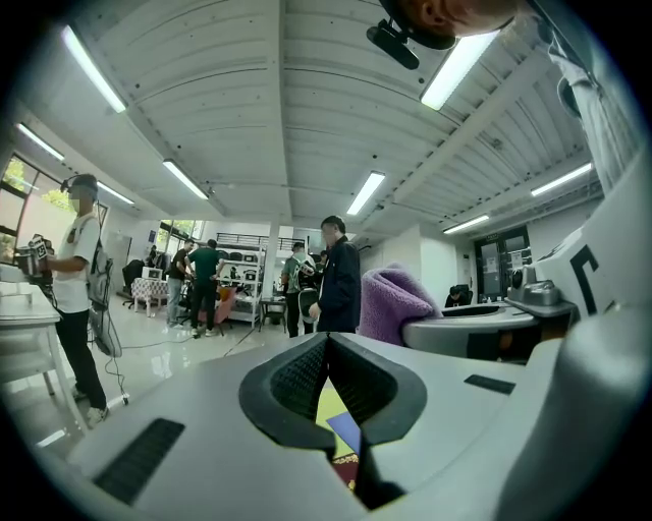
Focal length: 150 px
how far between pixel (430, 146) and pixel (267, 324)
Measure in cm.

About 509.7 cm

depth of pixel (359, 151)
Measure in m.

About 2.145 m

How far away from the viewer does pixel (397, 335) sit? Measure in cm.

About 12.3 cm

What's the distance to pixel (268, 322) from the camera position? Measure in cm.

About 379.9 cm

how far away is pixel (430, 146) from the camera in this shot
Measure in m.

About 1.791 m

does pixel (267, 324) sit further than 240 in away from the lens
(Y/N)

N

